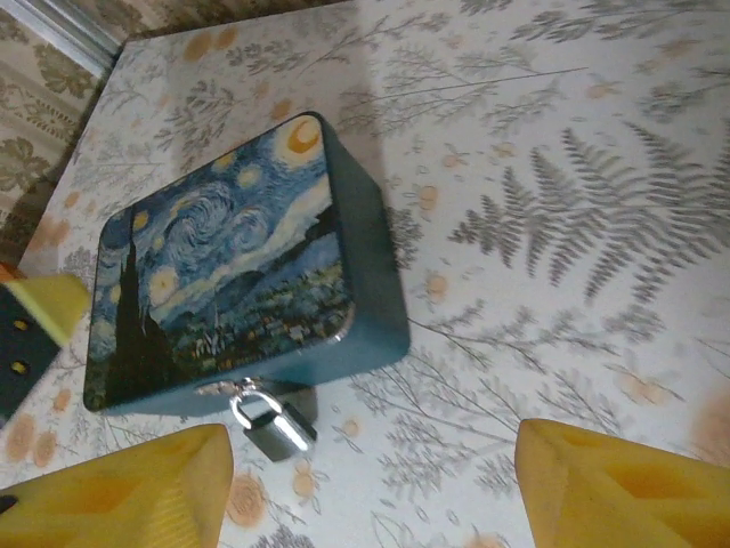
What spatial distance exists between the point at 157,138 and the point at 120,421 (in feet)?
0.880

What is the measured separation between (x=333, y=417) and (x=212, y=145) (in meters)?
0.267

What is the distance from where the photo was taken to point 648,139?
8.96 inches

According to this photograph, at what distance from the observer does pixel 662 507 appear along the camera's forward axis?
5.9 cm

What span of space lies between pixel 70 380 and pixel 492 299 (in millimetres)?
359

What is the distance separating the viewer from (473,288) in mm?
244

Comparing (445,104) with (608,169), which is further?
(445,104)

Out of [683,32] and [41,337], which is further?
[683,32]

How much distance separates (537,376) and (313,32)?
333 mm

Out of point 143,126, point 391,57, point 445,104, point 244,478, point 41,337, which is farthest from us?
point 143,126

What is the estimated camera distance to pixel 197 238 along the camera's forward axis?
0.244 m

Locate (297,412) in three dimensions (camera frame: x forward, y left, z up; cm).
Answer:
(25.0, 4.0, -7.8)

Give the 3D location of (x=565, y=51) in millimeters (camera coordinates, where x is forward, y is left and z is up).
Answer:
(266, -119, 133)

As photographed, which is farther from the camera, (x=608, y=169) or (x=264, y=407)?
(x=264, y=407)

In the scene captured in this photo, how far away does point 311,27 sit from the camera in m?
0.384

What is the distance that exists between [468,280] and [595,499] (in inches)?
7.40

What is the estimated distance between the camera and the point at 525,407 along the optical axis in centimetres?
21.3

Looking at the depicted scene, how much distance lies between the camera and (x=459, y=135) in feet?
0.920

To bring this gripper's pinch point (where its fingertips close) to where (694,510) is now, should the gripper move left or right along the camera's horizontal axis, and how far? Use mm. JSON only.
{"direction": "right", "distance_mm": 42}

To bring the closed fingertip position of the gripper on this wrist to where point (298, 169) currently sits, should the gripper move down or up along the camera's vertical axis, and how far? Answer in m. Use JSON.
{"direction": "up", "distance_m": 0.088}

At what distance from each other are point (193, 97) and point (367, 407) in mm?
353

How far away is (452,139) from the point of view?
0.281m

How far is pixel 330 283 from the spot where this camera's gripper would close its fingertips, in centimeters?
10.8

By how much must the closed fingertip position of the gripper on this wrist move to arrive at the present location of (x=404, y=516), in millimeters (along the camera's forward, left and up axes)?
(128, -17, -86)

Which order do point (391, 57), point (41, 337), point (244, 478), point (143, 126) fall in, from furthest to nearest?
point (143, 126) → point (391, 57) → point (244, 478) → point (41, 337)

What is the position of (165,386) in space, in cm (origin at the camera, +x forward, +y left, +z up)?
(22.0, 10.1, -5.6)

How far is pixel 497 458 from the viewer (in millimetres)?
211
